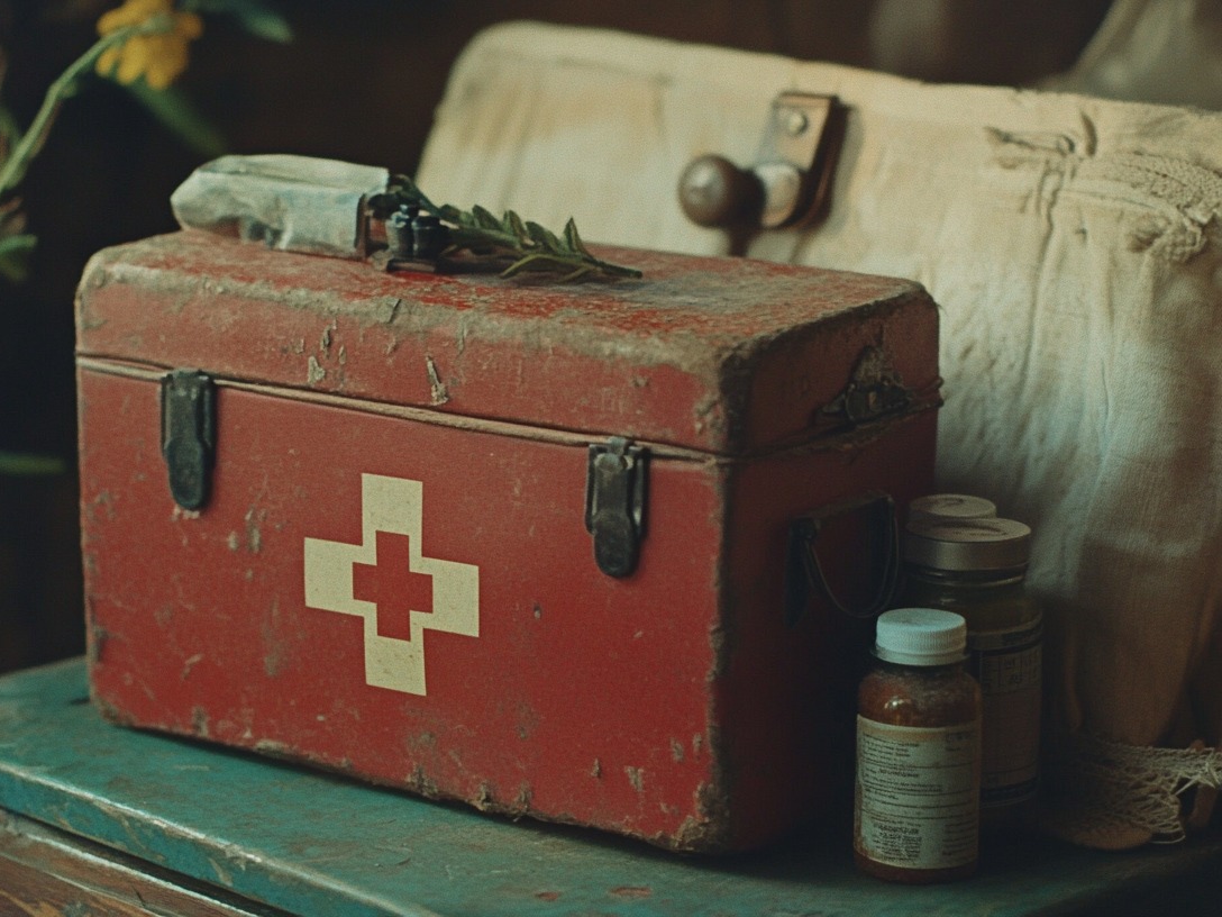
Range to the red first aid kit?
A. 41.1 in
B. 67.0 in
C. 109.1 in
A. 41.1 in

Estimate depth: the white cross emblem.
A. 78.5 in
B. 42.4 in
B. 42.4 in

Please estimate how far the green herb sprig located at (514, 238) lies from the metal latch clasp located at (189, 434).
A. 5.9 in
B. 11.6 in
A. 5.9 in

Does the camera see the metal latch clasp located at (189, 434) at a greater distance than the spot at (626, 145)?
A. Yes
B. No
B. No

